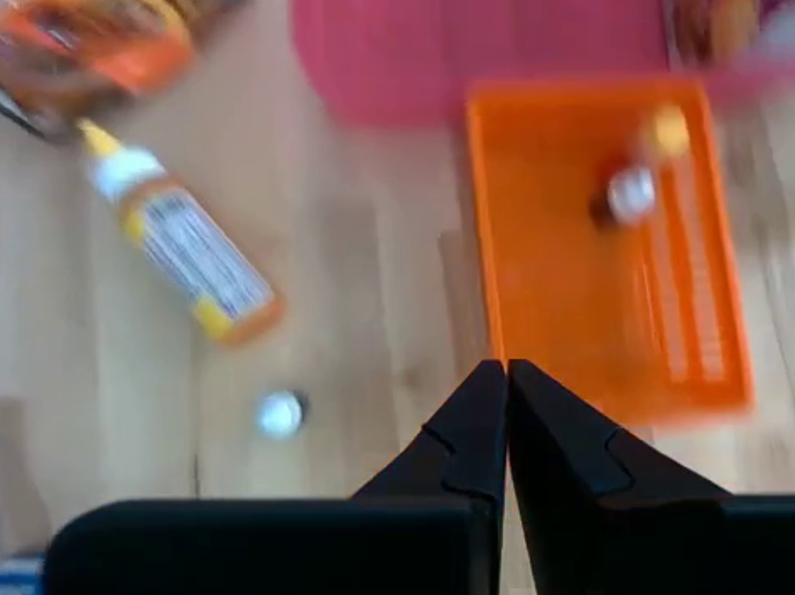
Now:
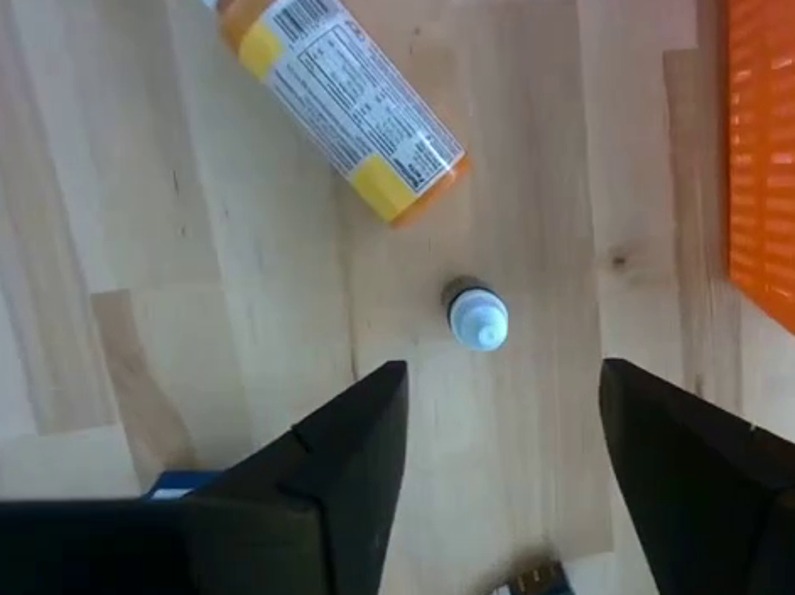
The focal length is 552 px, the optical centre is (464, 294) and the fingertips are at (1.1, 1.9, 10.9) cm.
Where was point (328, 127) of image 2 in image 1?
[176, 277]
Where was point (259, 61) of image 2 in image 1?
[135, 234]
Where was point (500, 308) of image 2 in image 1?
[313, 410]
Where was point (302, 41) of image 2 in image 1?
[162, 223]
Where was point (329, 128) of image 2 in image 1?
[177, 278]
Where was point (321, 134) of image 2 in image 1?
[172, 281]
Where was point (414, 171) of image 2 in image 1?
[231, 305]
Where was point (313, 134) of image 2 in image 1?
[168, 282]
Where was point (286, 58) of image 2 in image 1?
[150, 233]
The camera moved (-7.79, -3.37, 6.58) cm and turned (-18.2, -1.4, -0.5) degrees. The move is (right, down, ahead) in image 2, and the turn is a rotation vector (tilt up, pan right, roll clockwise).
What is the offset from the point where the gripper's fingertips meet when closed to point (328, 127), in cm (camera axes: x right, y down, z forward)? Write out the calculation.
In image 1: (176, 277)
Lens distortion: small
With the camera's turn undone = (176, 277) rotated by (18.2, 1.4, 0.5) degrees = (176, 92)
Parallax in x = 176 - 328 = -152 px
Pixels from centre = 176 - 464 = -288 px
Depth = (focal length · move right - pixels from centre · move ahead) / parallax = (552 · (-7.79) - (-288) · 6.58) / (-152) = (-4300.08 - (-1895.04)) / (-152) = -2405.04 / (-152) = 15.8 cm
Right of the camera = (x - centre x) · depth / focal length = (328 - 464) · 15.8 / 552 = -3.9 cm
Down from the camera = (y - centre y) · depth / focal length = (127 - 294) · 15.8 / 552 = -4.8 cm
Offset = (right, down, depth) - fingertips = (-3.9, -4.8, 15.8) - (1.1, 1.9, 10.9) = (-5.0, -6.7, 4.9) cm
Would the fingertips close on that exact spot? no
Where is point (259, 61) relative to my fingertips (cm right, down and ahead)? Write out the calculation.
In image 1: (135, 234)
Lens distortion: small
With the camera's turn undone = (135, 234) rotated by (18.2, 1.4, 0.5) degrees = (125, 43)
Parallax in x = 125 - 259 = -134 px
Pixels from centre = 125 - 464 = -339 px
Depth = (focal length · move right - pixels from centre · move ahead) / parallax = (552 · (-7.79) - (-339) · 6.58) / (-134) = (-4300.08 - (-2230.62)) / (-134) = -2069.46 / (-134) = 15.4 cm
Right of the camera = (x - centre x) · depth / focal length = (259 - 464) · 15.4 / 552 = -5.7 cm
Down from the camera = (y - centre y) · depth / focal length = (61 - 294) · 15.4 / 552 = -6.5 cm
Offset = (right, down, depth) - fingertips = (-5.7, -6.5, 15.4) - (1.1, 1.9, 10.9) = (-6.8, -8.4, 4.5) cm
Would the fingertips close on that exact spot? no
